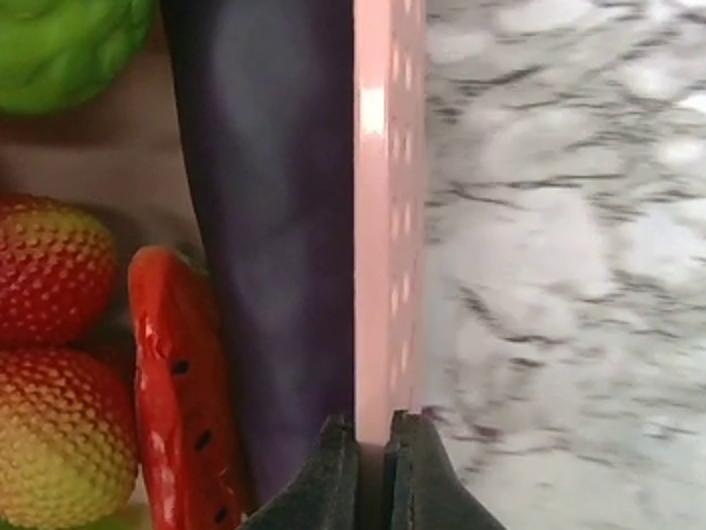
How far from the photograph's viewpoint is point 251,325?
0.529 feet

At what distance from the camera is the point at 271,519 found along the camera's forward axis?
9.2 centimetres

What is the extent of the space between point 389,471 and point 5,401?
0.087m

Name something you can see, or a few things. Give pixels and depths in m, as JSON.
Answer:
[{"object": "pink slotted basket", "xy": [383, 107], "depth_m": 0.118}, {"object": "smooth dark eggplant", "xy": [267, 147], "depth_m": 0.156}]

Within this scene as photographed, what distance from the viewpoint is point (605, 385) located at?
0.661 ft

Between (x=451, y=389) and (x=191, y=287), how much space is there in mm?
79

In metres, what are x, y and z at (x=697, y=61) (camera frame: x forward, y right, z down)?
(0.188, 0.084, -0.050)

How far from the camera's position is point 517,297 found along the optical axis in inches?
8.04

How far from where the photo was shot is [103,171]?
19.3 cm

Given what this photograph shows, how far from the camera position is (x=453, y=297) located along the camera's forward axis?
208mm

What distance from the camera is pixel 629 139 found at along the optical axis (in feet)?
0.636

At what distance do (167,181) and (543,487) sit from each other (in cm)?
12.6

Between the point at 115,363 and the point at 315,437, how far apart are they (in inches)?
2.00

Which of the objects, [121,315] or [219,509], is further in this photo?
[121,315]

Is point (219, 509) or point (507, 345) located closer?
point (219, 509)

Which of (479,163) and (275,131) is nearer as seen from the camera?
(275,131)

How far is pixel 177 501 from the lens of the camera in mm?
157

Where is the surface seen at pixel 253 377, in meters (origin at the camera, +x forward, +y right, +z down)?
(0.163, -0.020, 0.023)
